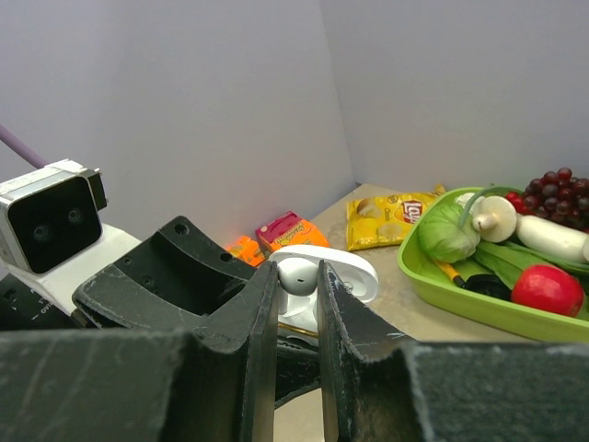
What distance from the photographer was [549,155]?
0.60 metres

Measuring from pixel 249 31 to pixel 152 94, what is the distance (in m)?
0.24

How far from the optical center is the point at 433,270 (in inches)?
24.87

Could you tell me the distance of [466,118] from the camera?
0.68 meters

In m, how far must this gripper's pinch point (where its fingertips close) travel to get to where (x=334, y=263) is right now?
0.01

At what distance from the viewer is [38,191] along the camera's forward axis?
0.540 ft

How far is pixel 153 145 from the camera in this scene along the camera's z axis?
676mm

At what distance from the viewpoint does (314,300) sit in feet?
0.54

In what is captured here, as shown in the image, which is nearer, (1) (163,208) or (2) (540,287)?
(2) (540,287)

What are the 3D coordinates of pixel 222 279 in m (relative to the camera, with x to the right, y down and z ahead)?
(-0.043, 0.028, 0.194)

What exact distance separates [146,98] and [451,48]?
54.9 centimetres

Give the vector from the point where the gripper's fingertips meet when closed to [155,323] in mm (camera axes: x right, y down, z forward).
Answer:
(-63, 25, 10)

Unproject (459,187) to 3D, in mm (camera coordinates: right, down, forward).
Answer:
(336, -83, 768)

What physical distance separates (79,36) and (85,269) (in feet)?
1.79

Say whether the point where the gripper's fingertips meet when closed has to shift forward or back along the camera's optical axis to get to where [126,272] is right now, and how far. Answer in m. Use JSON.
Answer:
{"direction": "forward", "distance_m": 0.037}

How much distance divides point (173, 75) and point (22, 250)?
1.918 ft

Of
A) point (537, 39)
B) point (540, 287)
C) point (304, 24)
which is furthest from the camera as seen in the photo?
point (304, 24)

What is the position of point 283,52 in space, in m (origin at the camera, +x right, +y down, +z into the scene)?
(-0.039, -0.378, 0.784)

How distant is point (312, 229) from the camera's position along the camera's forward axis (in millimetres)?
796

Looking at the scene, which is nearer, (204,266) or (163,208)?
(204,266)

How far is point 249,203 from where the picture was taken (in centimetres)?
84.0

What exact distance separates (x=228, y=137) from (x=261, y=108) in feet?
0.33

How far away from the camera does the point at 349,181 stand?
3.348 ft

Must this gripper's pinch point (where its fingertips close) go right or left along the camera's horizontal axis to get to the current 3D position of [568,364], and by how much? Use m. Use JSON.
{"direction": "right", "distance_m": 0.025}

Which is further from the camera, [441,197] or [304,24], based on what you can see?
[304,24]

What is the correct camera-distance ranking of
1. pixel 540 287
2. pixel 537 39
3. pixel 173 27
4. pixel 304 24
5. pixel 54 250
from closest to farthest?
pixel 54 250
pixel 540 287
pixel 537 39
pixel 173 27
pixel 304 24

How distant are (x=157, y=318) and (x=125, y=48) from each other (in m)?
0.60
